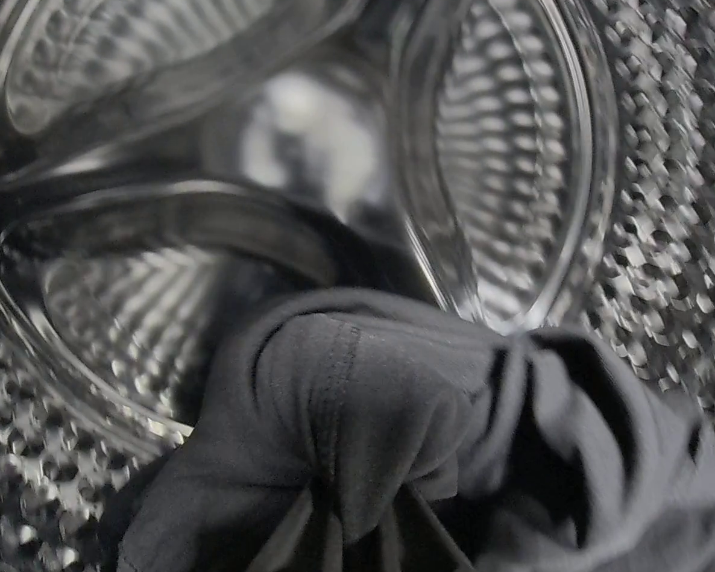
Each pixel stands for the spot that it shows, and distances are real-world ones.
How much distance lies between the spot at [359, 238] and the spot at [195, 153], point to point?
0.103m
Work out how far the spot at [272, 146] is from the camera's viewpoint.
0.146m
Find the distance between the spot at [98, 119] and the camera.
0.136m
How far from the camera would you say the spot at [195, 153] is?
0.151m
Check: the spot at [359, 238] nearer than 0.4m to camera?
yes
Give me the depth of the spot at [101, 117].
0.136m
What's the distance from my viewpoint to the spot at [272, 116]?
0.146m
